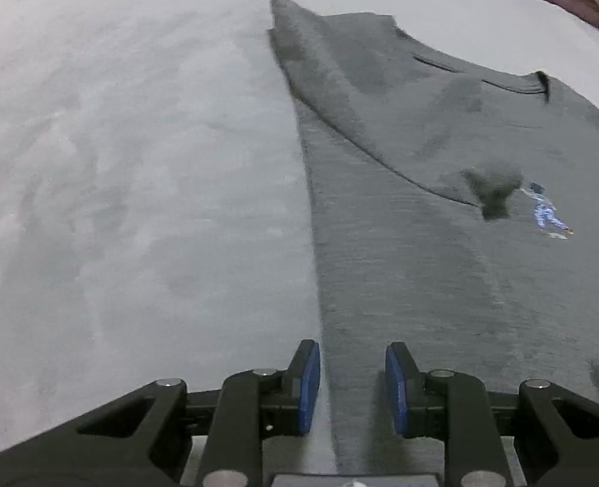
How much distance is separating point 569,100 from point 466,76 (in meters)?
0.14

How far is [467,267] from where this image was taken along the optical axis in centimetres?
21.9

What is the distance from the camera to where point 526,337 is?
0.20 metres

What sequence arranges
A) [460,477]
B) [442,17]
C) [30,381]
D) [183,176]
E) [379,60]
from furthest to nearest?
1. [442,17]
2. [379,60]
3. [183,176]
4. [30,381]
5. [460,477]

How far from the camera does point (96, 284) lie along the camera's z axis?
0.17 m

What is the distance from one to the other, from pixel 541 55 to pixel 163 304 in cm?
52.5

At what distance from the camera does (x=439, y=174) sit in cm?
25.6

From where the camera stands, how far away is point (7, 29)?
260 millimetres

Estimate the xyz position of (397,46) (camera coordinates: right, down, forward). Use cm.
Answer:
(7.8, -16.5, 33.2)

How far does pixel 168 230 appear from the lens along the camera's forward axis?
196 millimetres

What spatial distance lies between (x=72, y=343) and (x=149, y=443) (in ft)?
0.34

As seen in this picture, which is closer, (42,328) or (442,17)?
(42,328)

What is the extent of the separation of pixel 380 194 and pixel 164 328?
13.3 cm

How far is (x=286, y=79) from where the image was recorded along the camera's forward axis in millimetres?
283

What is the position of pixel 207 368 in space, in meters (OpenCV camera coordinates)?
(-0.036, 0.048, 0.164)

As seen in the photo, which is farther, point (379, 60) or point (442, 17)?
point (442, 17)

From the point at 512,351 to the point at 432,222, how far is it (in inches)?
3.24

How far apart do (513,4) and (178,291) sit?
0.68m

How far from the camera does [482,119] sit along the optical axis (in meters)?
0.31

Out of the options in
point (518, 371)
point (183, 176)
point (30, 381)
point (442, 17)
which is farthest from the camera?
point (442, 17)

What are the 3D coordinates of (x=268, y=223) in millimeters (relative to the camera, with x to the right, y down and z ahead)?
(-15, -10, 211)

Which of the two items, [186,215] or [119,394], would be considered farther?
[186,215]

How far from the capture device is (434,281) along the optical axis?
0.21 m
